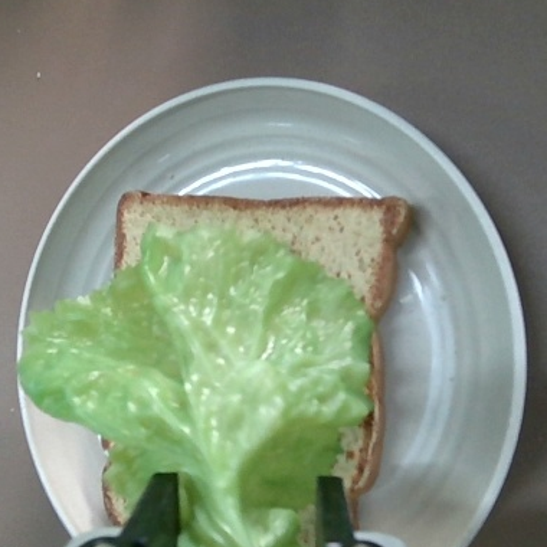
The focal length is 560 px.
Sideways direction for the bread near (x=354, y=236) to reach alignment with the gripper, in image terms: left.
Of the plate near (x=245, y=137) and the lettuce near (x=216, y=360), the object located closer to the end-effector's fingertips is the lettuce.
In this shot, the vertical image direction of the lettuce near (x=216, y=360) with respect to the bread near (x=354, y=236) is down.
